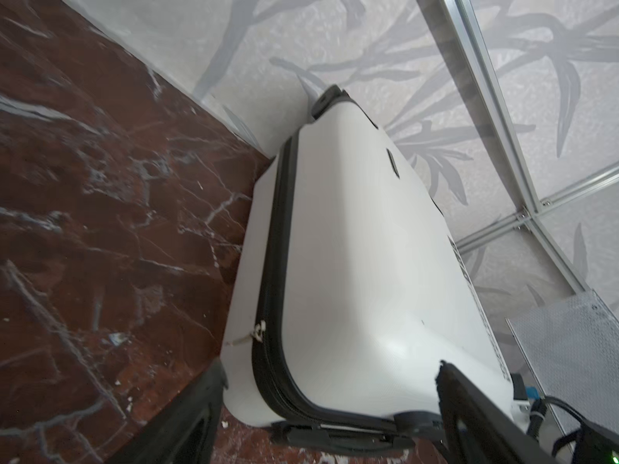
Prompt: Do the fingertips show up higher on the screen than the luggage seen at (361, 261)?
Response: no

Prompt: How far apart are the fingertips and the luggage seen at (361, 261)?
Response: 10.6 cm

